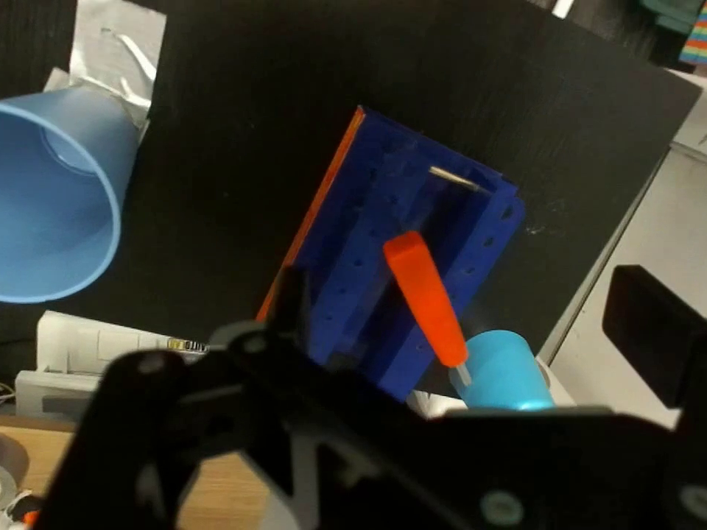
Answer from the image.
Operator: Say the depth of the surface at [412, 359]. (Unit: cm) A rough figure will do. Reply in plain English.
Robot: That's 38 centimeters.
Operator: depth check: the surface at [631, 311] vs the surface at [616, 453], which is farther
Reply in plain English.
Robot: That's the surface at [631, 311].
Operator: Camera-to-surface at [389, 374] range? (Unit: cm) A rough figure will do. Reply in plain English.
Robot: The depth is 38 centimeters.
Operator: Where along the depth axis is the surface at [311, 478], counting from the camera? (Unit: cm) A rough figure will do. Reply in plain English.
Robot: Approximately 10 centimeters.
